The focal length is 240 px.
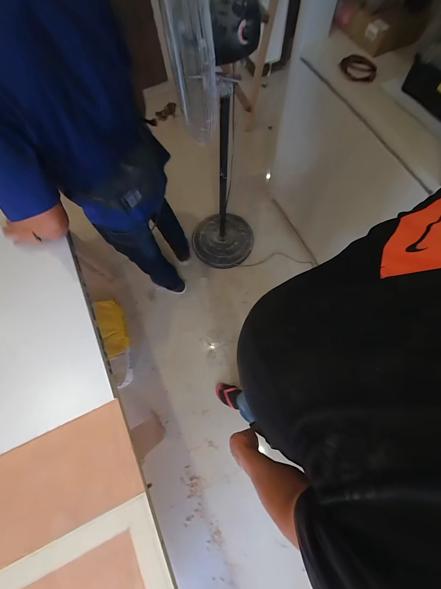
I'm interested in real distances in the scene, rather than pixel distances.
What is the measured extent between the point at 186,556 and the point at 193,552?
33 millimetres

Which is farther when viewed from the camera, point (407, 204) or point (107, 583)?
point (407, 204)

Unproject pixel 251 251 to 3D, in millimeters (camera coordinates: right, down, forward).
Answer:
(207, -282, 1622)

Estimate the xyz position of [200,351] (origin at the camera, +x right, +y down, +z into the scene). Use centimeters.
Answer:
(-11.9, 34.3, 146.2)

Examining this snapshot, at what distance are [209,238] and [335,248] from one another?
2.828ft

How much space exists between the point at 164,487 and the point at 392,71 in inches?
79.55

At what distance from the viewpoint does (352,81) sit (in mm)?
918

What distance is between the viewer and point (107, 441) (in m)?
0.636

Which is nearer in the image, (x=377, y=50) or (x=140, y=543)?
(x=140, y=543)

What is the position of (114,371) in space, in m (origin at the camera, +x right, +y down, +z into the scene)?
(-0.578, 0.417, 1.332)

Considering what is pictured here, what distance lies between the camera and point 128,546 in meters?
0.546

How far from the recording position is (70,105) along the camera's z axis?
521 mm

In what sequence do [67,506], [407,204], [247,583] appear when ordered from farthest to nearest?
[407,204]
[247,583]
[67,506]

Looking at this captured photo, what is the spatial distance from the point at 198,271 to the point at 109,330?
2.123 ft

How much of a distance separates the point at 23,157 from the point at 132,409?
1.242 metres

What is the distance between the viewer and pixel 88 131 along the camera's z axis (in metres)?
0.575

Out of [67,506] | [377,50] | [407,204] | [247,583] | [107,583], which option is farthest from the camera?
[407,204]

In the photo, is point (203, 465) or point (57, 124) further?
point (203, 465)

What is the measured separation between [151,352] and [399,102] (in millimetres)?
1657

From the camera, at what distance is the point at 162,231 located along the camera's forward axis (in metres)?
1.373

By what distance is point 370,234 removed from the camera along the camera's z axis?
0.333 meters

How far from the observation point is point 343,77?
92.1 cm

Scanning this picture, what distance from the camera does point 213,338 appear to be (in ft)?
4.720
